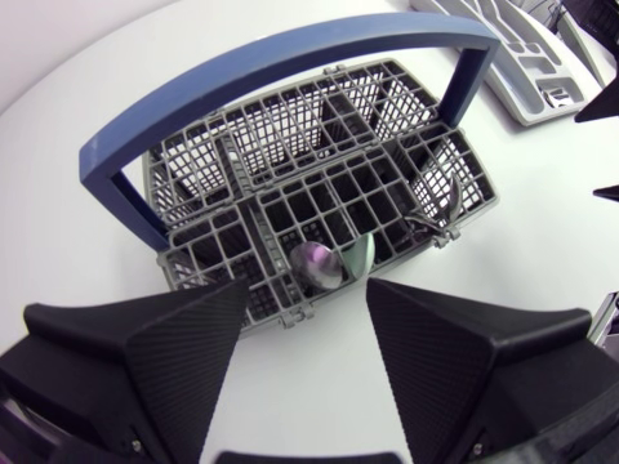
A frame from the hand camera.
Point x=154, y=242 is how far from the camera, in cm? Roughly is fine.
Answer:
around 15 centimeters
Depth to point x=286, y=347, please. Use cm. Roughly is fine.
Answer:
around 26 centimeters
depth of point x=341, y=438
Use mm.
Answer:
around 233 millimeters
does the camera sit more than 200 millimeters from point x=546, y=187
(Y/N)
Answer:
Y
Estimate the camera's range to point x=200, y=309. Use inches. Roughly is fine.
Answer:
around 3 inches
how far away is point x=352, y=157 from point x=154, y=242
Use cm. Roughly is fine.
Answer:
around 13 centimeters
